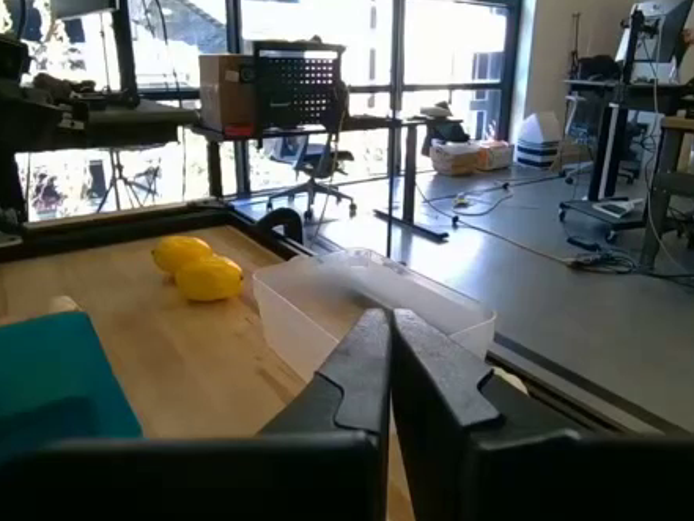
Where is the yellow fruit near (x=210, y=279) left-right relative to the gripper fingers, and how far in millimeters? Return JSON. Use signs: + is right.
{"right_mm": -154}
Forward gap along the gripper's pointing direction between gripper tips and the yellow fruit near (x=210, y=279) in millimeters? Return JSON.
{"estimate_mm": 386}
